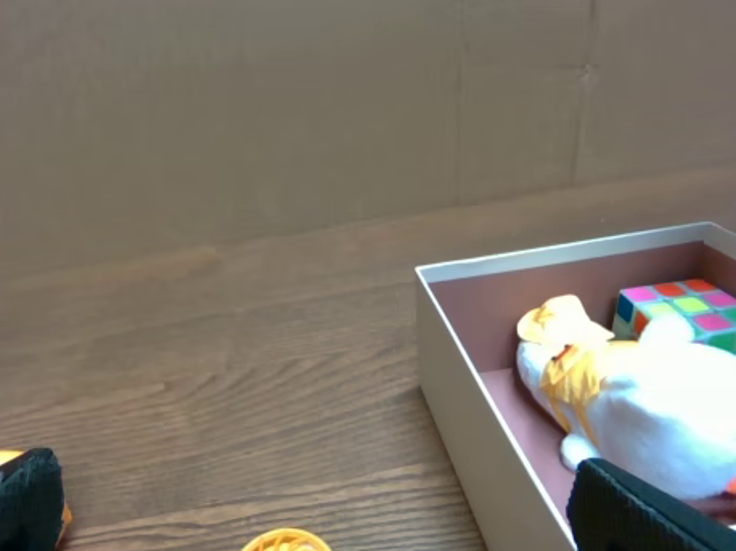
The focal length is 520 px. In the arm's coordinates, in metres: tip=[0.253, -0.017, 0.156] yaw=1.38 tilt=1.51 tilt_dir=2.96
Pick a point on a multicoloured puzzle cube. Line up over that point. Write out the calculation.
Multicoloured puzzle cube: pixel (695, 310)
Spot straight below the gripper: below the picture
Error right in the picture ≈ 0.206 m
Error up in the picture ≈ 0.189 m
Picture right, in the arm's axes = (cos(yaw), sin(yaw)) = (cos(1.38), sin(1.38)) = (0.190, 0.982)
Picture up, in the arm's axes = (-sin(yaw), cos(yaw)) = (-0.982, 0.190)
Move = error right * picture right + error up * picture up = 0.206 * (0.190, 0.982) + 0.189 * (-0.982, 0.190) = (-0.146, 0.238) m
Target = tip + move = (0.253, -0.017) + (-0.146, 0.238) = (0.107, 0.221) m
Length of the move = sqrt((-0.146)^2 + 0.238^2) = 0.279 m
Lined up to begin with (within 0.02 m)? 0.279 >= 0.02, so no
